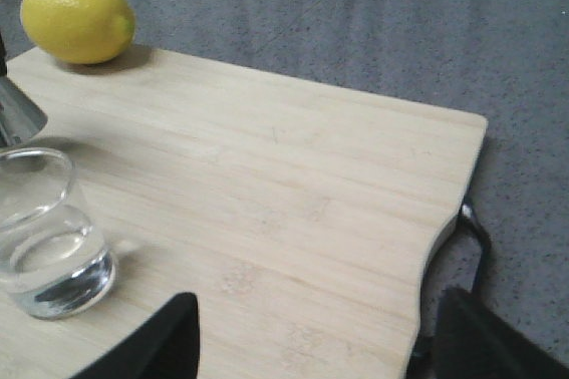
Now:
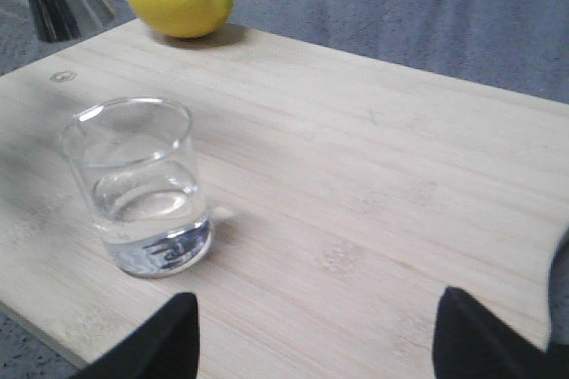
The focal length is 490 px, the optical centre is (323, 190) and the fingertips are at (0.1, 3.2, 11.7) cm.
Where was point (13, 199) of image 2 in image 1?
out of view
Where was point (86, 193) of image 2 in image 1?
out of view
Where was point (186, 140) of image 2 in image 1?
[74, 187]
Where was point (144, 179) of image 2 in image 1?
[40, 226]
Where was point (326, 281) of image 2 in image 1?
[224, 303]
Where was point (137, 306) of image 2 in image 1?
[44, 347]
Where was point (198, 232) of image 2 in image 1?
[99, 269]
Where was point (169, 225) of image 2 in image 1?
[67, 268]
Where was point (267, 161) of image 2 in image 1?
[171, 189]
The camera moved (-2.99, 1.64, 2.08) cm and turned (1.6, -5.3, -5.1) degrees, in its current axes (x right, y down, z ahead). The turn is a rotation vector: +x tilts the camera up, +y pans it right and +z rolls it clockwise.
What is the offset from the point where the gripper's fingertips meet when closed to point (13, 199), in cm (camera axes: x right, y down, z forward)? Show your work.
Match in image 1: out of view, so can't triangulate
Estimated depth ≈ 24.5 cm
Right of the camera ≈ -15.3 cm
Down from the camera ≈ 0.4 cm
From the fingertips = (right, down, depth) - fingertips = (-15.3, 0.4, 24.5) - (0.1, 3.2, 11.7) = (-15.4, -2.8, 12.8) cm
Would closing now pinch that exact spot? no
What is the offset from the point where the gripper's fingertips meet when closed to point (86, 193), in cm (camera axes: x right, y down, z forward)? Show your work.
Match in image 1: out of view, so can't triangulate
Estimated depth ≈ 17.9 cm
Right of the camera = (x - centre x) · depth / focal length = (86 - 323) · 17.9 / 490 = -8.7 cm
Down from the camera = (y - centre y) · depth / focal length = (193 - 190) · 17.9 / 490 = 0.1 cm
From the fingertips = (right, down, depth) - fingertips = (-8.7, 0.1, 17.9) - (0.1, 3.2, 11.7) = (-8.8, -3.1, 6.2) cm
Would closing now pinch that exact spot? no
